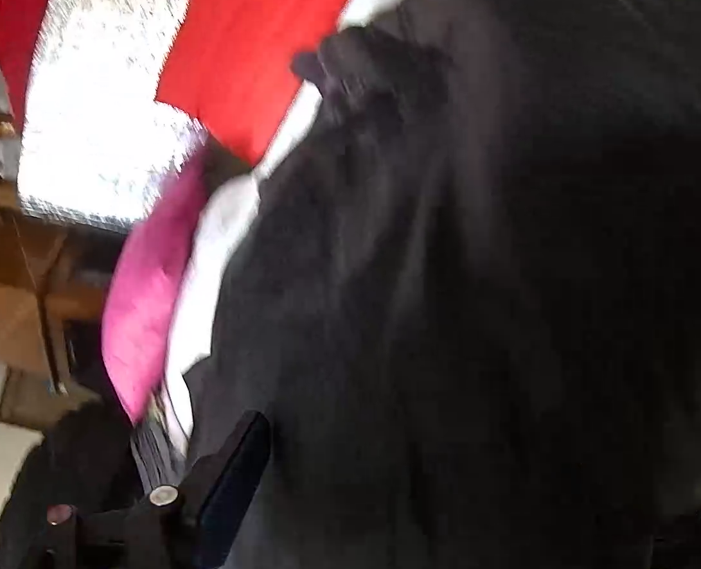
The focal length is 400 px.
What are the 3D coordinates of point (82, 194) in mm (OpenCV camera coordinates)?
(-701, -242, 839)

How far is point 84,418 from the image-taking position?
27.45 inches

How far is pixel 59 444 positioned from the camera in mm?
662

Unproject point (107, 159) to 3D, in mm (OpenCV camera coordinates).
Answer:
(-597, -311, 800)

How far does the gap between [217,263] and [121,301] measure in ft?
0.606

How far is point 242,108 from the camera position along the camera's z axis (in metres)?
0.604

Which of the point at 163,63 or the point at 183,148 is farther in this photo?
the point at 183,148

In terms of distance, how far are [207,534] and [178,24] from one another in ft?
2.904

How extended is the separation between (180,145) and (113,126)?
18.1 cm

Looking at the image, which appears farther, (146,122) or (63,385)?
(63,385)

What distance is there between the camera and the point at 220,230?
54.0 cm

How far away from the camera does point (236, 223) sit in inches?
20.60

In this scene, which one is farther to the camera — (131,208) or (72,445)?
(131,208)

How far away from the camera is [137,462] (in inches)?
26.10

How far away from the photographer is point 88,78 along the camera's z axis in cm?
64.7

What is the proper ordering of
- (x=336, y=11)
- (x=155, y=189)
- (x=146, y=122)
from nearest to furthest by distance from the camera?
(x=336, y=11), (x=146, y=122), (x=155, y=189)

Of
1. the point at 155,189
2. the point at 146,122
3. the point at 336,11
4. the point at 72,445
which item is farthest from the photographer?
the point at 155,189

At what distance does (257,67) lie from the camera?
0.559 meters

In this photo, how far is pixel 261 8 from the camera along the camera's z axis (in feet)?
1.700

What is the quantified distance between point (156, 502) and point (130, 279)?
0.544 metres

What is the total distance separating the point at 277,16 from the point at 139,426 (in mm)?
805

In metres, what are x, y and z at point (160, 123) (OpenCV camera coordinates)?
(-0.442, -0.373, 0.782)

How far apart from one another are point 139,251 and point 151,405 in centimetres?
32.4
